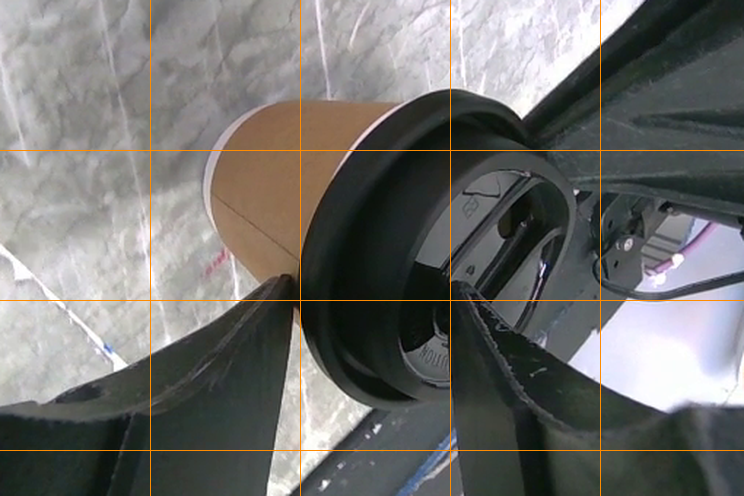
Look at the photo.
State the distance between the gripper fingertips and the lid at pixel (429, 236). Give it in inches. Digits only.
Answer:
1.1
